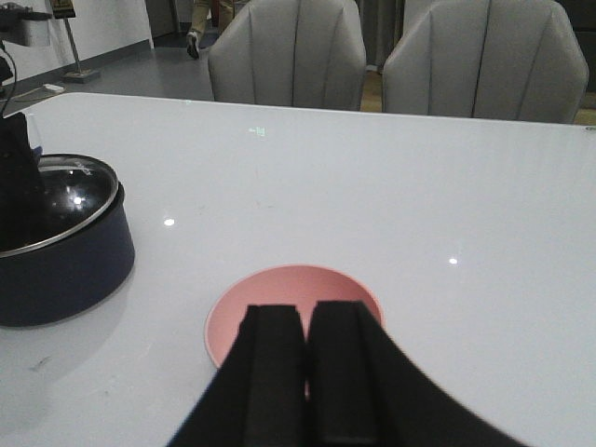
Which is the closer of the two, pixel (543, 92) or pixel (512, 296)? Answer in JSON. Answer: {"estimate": "pixel (512, 296)"}
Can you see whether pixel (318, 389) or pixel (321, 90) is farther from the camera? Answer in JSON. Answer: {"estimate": "pixel (321, 90)"}
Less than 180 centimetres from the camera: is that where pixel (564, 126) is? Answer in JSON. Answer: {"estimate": true}
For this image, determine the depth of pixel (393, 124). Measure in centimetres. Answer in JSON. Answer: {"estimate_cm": 84.9}
